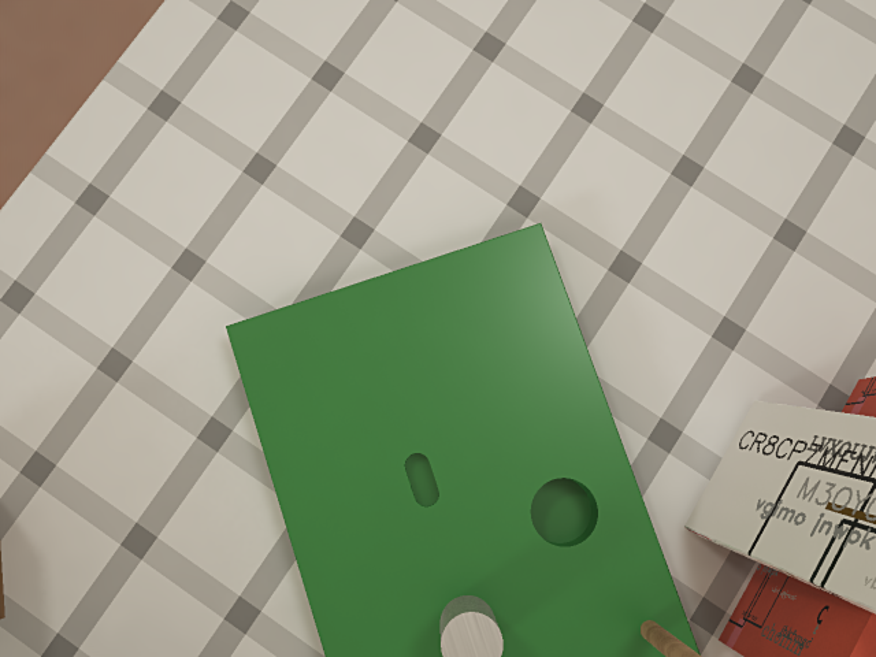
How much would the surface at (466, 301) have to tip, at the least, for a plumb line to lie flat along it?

90 degrees

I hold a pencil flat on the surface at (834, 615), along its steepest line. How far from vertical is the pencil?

0 degrees

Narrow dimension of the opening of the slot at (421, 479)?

1 cm

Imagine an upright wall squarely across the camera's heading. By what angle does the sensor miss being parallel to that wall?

81 degrees

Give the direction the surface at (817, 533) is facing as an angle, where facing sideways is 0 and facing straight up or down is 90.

17 degrees

